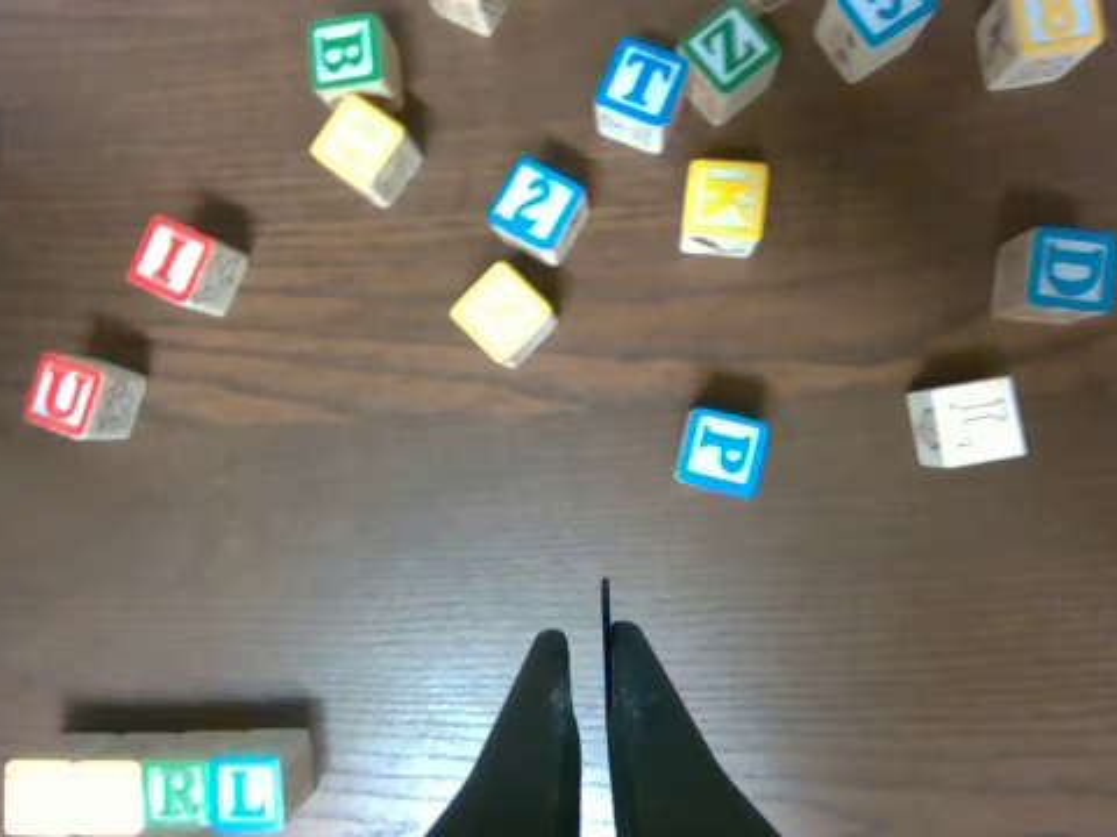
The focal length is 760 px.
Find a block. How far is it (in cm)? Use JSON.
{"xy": [1039, 36], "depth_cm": 28.8}
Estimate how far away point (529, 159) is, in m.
0.304
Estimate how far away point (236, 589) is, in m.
0.339
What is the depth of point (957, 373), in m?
0.315
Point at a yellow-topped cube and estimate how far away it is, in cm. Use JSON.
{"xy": [361, 147], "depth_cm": 30.9}
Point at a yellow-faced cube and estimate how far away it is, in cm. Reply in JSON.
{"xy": [724, 217], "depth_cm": 29.5}
